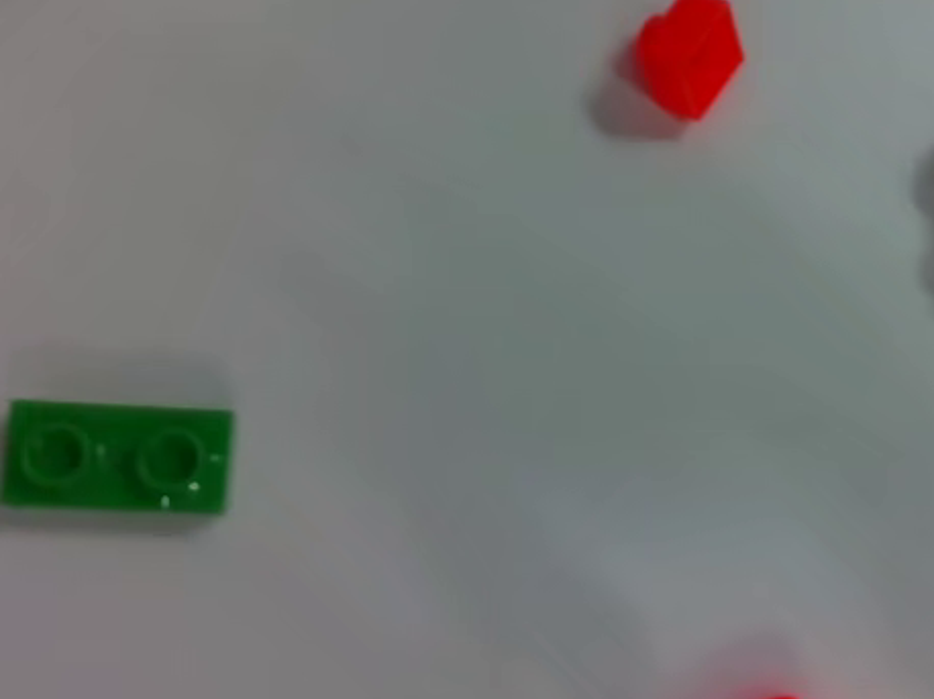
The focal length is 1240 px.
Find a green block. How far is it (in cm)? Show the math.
Pixel: (96, 457)
Endpoints: (115, 509), (121, 406)
Span in pixels = sqrt((121 - 115)^2 + (509 - 406)^2) = 103 px
Physical span ≈ 1.5 cm
Distance from the camera = focal length * physical span / span in pixels = 1240 * 1.5 / 103 = 18.1 cm
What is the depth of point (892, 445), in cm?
22.0
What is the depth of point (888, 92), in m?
0.230
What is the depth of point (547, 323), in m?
0.208
